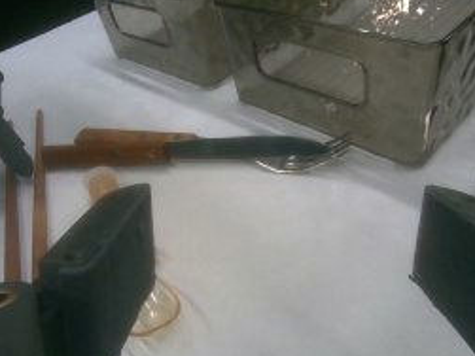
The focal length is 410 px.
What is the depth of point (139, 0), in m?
0.325
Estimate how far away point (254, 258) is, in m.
0.209
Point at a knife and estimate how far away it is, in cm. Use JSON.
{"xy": [106, 152], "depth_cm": 27.9}
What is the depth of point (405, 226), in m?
0.209
